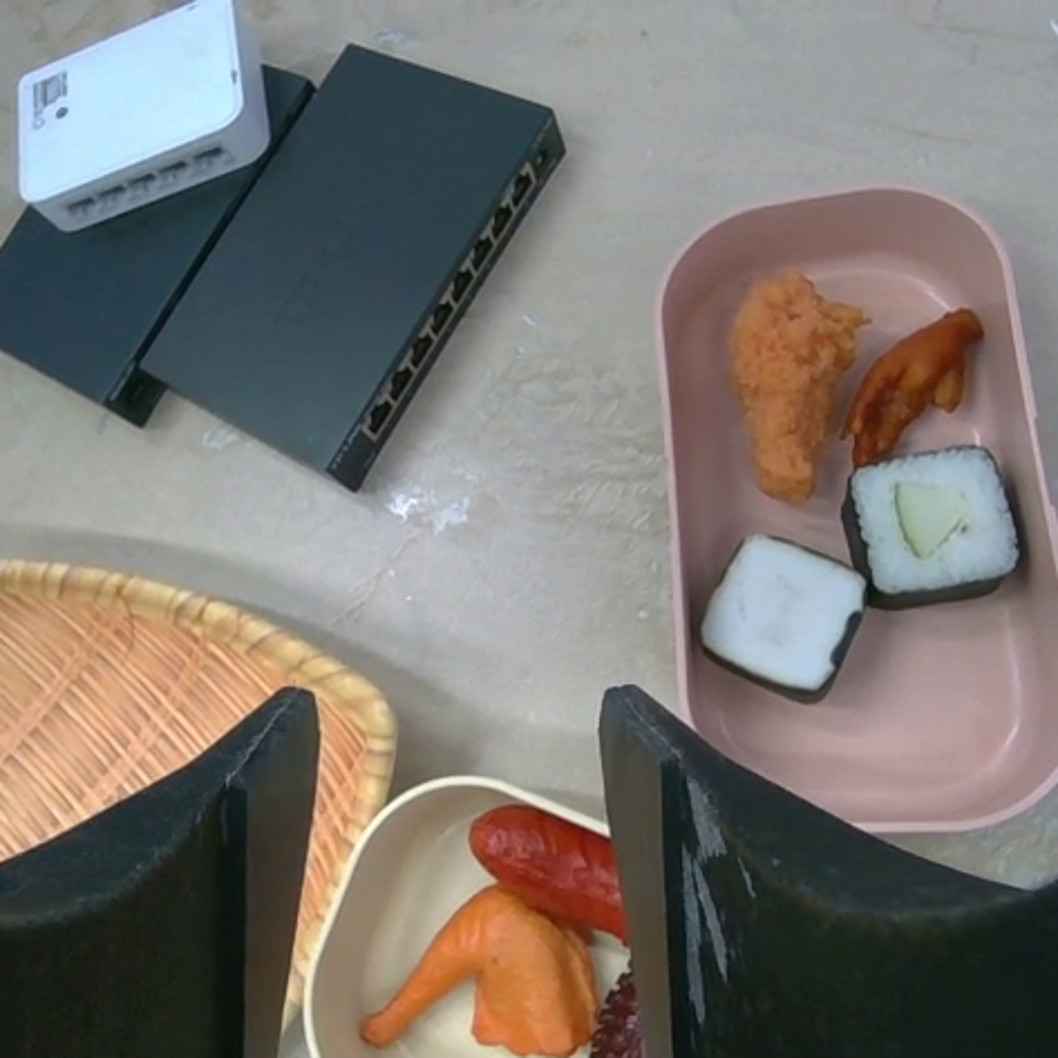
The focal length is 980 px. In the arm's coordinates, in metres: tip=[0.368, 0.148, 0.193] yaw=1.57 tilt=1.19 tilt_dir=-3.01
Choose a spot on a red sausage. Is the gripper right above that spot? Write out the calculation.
Red sausage: at (542, 855)
Spot straight below the gripper: (637, 818)
Gap right in the picture: about -0.022 m
Gap up in the picture: about -0.012 m
Picture right, in the arm's axes = (cos(yaw), sin(yaw)) = (cos(1.57), sin(1.57)) = (0.001, 1.000)
Picture up, in the arm's axes = (-sin(yaw), cos(yaw)) = (-1.000, 0.001)
Move = gap right * picture right + gap up * picture up = -0.022 * (0.001, 1.000) + (-0.012) * (-1.000, 0.001) = (0.012, -0.022) m
Goal = tip + move = (0.368, 0.148) + (0.012, -0.022) = (0.380, 0.126) m
Length of the move = sqrt(0.012^2 + (-0.022)^2) = 0.025 m
Lined up (within 0.02 m)? 0.025 >= 0.02, so no
